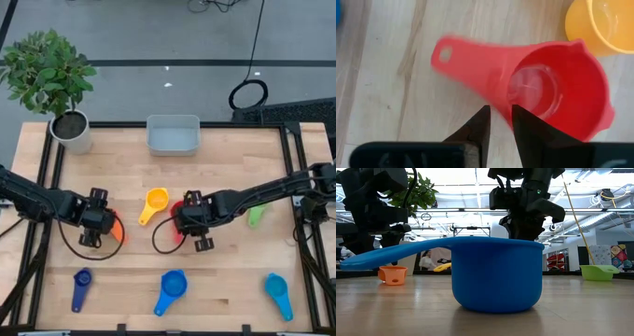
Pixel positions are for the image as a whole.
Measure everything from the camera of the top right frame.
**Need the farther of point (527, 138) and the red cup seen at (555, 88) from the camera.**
the red cup seen at (555, 88)

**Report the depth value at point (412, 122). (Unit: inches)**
6.0 in

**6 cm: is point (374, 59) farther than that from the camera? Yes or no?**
yes

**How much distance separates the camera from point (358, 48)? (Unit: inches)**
5.5 in

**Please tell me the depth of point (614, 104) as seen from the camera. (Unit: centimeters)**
18.1 cm

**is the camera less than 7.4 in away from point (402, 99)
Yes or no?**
yes

